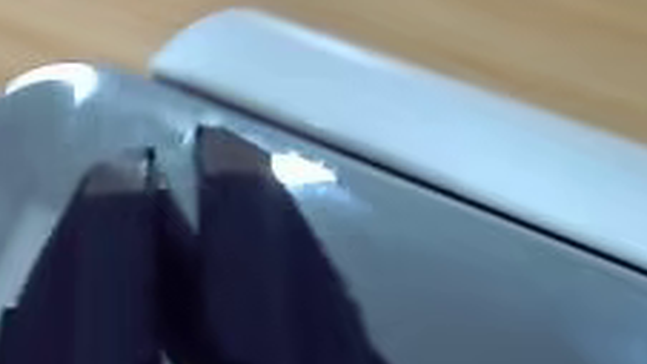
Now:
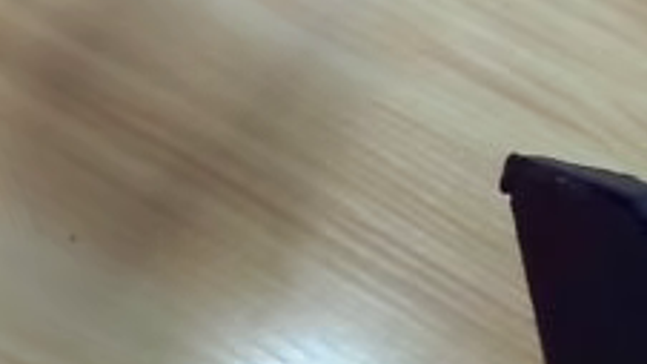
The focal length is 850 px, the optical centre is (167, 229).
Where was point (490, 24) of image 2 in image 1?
out of view
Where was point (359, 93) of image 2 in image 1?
out of view
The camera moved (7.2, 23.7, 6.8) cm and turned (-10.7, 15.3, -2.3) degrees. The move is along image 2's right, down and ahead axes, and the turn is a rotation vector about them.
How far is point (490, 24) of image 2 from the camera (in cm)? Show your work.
Match in image 1: out of view, so can't triangulate
Depth by eye ≈ 25.3 cm
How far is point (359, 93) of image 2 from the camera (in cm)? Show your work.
Match in image 1: out of view, so can't triangulate
Depth by eye ≈ 25.3 cm
